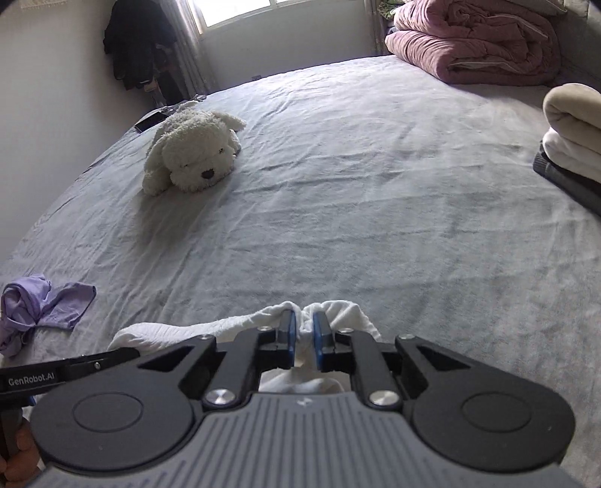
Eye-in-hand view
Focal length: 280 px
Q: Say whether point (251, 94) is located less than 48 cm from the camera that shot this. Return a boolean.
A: False
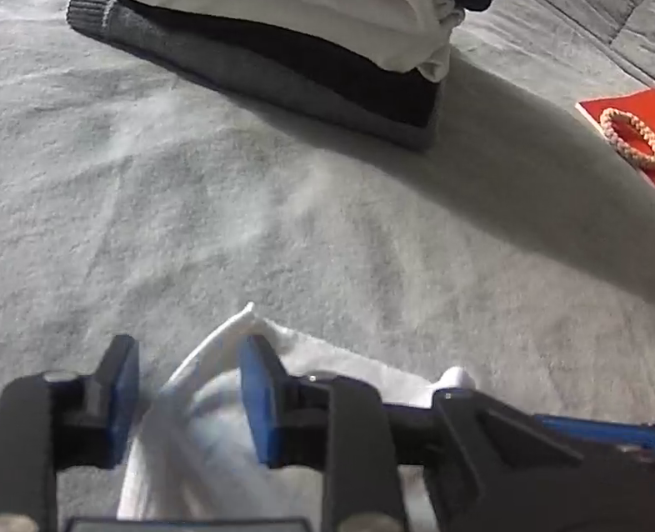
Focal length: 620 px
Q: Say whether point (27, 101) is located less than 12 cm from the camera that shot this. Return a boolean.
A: False
